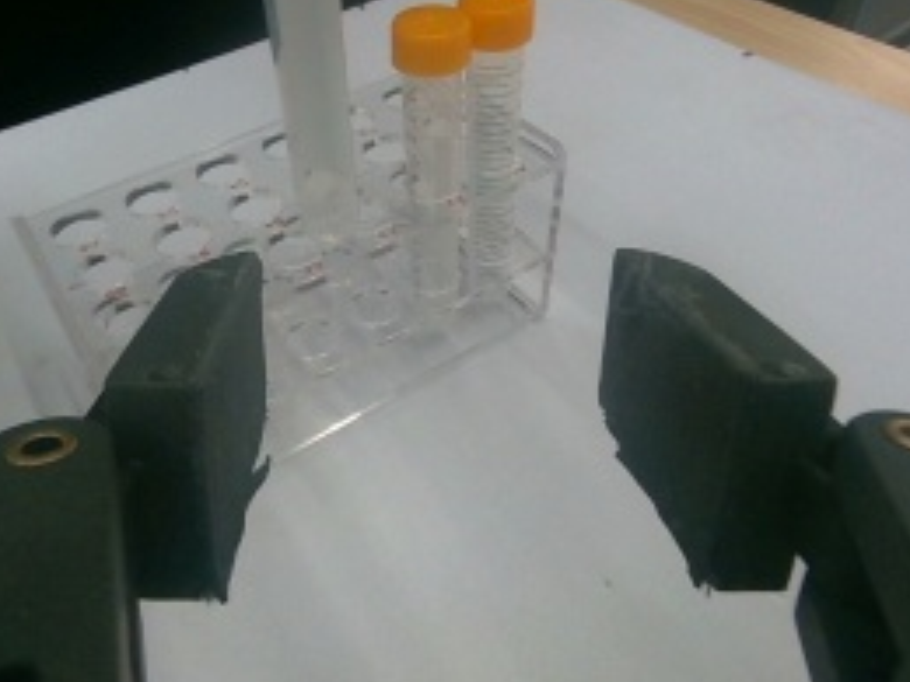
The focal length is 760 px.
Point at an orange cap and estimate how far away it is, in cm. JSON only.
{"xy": [498, 5], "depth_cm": 20.0}
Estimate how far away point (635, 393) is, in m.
0.094
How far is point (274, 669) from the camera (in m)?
0.201
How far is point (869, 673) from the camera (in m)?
0.063
